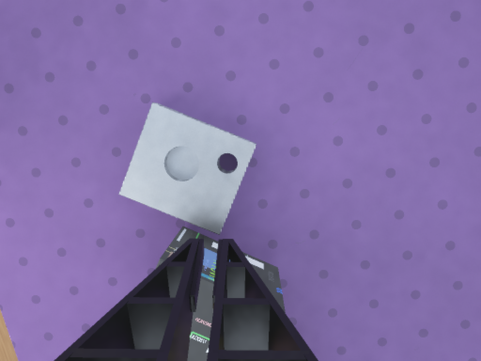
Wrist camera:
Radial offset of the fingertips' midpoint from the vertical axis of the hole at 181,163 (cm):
3.3
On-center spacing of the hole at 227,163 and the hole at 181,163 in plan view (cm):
2.7
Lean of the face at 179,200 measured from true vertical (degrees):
90
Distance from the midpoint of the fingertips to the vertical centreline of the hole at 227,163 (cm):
1.4
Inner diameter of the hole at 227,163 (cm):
1.2
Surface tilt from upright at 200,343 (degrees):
90
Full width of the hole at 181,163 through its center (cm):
2.1
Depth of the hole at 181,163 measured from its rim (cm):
0.7
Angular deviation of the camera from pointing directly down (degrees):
8
